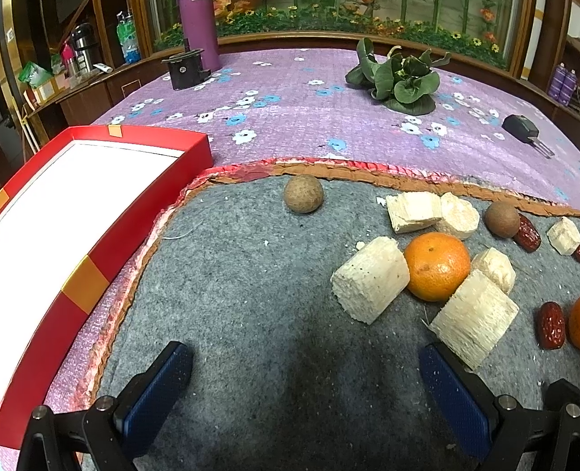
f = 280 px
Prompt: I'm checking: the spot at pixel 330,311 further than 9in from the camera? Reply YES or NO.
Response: NO

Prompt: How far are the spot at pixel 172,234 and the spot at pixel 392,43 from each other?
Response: 47.9in

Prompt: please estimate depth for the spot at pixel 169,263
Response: 5.4in

